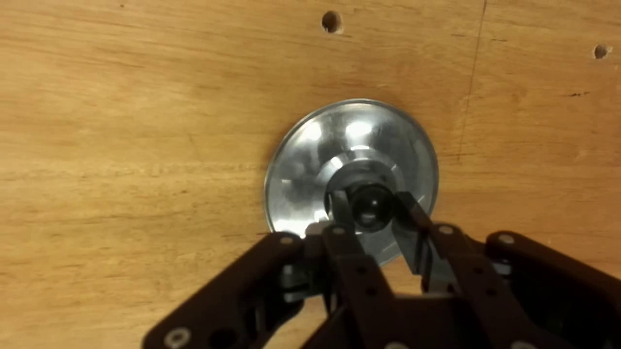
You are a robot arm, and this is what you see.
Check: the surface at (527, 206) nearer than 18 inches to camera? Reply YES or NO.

YES

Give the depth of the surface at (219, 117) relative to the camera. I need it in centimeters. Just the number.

16.9

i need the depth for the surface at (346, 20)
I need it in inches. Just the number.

6.7

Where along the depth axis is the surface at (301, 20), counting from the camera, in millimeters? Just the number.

165

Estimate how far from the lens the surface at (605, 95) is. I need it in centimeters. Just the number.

21.0

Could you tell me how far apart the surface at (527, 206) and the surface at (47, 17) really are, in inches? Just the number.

10.5

